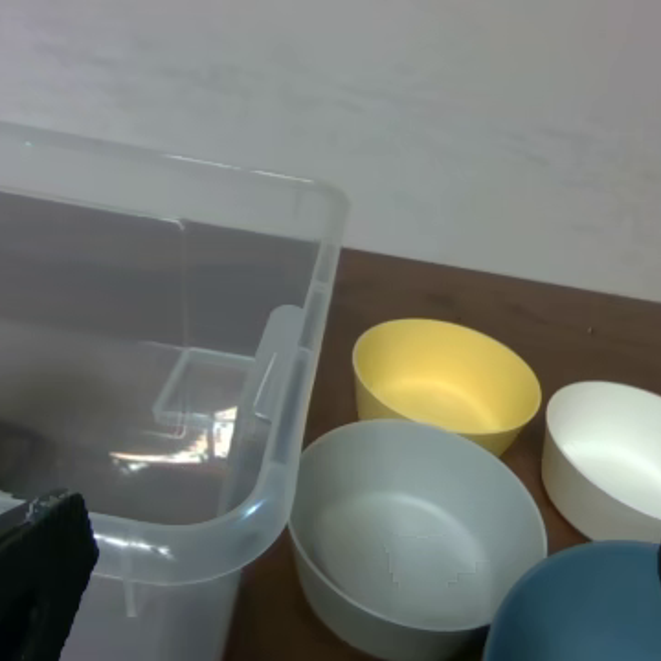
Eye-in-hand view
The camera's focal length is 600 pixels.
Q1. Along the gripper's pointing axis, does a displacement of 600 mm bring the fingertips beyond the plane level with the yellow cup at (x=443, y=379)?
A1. yes

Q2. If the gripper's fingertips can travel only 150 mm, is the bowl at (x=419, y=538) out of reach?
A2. yes

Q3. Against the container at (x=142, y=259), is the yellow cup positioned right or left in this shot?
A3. right

